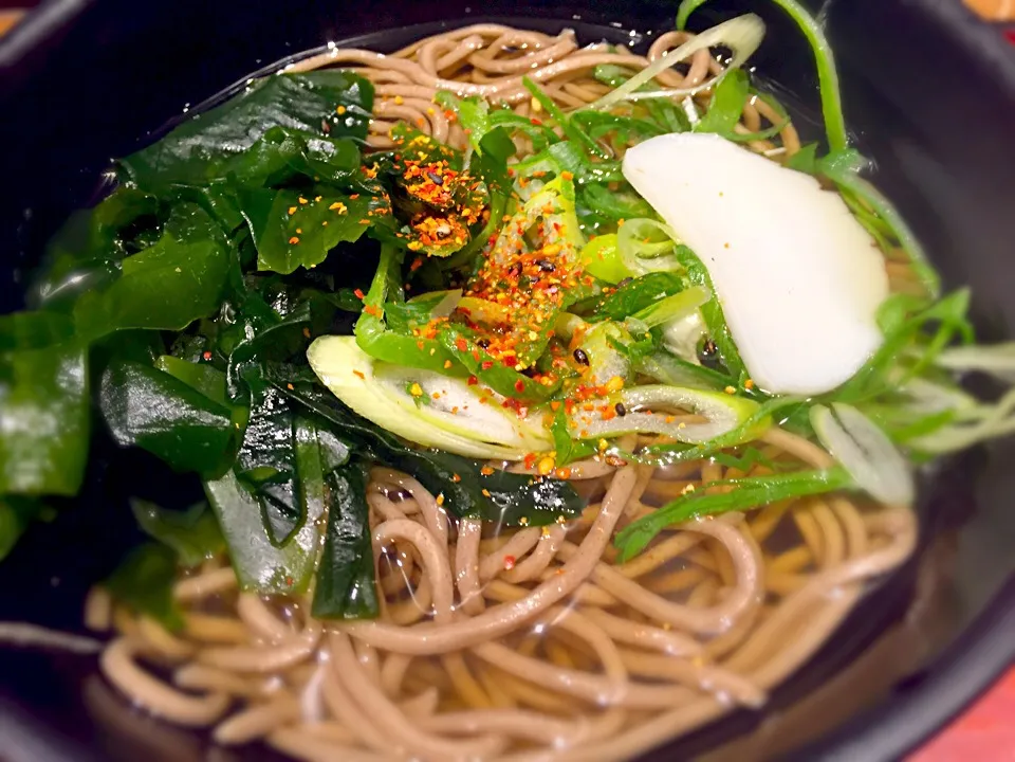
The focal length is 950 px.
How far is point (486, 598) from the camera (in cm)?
13.7
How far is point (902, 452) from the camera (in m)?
0.136
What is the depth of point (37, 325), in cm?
12.9
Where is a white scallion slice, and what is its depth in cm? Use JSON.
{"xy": [425, 404], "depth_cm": 14.0}
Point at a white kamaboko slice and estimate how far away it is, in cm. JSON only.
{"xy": [770, 256], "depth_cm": 14.4}
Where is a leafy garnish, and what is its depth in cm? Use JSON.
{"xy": [729, 503], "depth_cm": 13.6}
